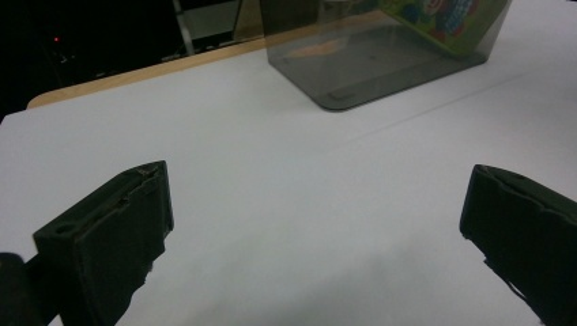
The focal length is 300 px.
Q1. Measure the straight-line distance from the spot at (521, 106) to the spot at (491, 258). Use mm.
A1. Around 256 millimeters.

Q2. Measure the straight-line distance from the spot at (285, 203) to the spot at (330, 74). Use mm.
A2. Around 125 millimeters.

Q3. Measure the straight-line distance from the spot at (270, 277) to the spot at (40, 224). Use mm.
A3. Around 167 millimeters.

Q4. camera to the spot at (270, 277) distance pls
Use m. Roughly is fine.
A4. Around 0.16 meters.

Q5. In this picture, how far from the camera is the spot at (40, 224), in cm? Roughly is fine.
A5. Around 20 centimeters.

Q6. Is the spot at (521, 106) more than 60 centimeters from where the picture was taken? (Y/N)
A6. N.

